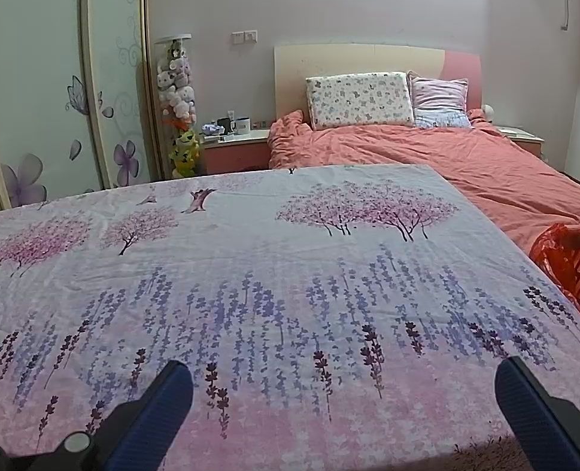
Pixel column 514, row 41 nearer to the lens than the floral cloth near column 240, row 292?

No.

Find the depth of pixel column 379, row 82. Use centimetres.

About 216.3 cm.

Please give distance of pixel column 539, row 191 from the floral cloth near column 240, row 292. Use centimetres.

My estimate is 137.5 cm.

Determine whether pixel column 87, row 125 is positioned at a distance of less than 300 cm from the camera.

Yes.

